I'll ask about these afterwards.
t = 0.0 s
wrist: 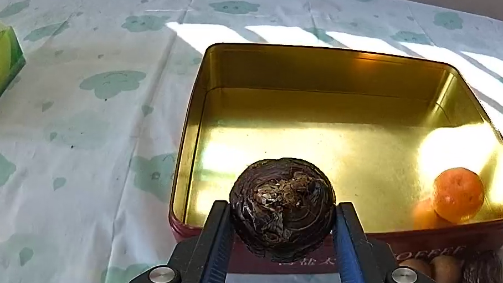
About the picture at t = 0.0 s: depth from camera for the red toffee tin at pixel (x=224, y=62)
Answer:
Roughly 29 cm.
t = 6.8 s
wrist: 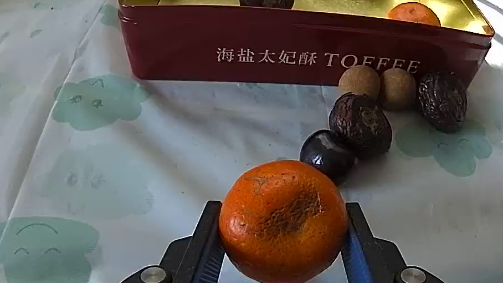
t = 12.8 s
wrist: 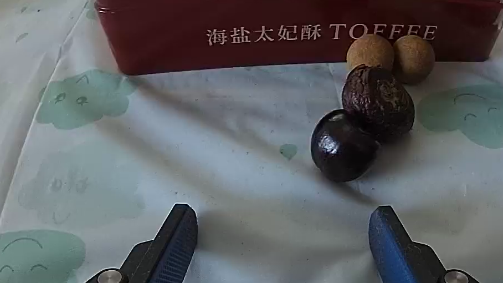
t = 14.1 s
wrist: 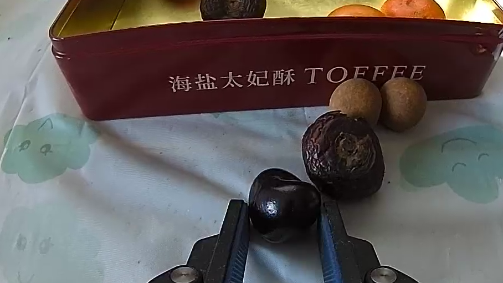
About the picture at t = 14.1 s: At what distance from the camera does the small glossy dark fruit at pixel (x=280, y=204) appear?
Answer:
Roughly 11 cm from the viewpoint.
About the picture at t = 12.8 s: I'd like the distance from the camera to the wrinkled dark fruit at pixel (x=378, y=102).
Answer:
Maybe 13 cm.
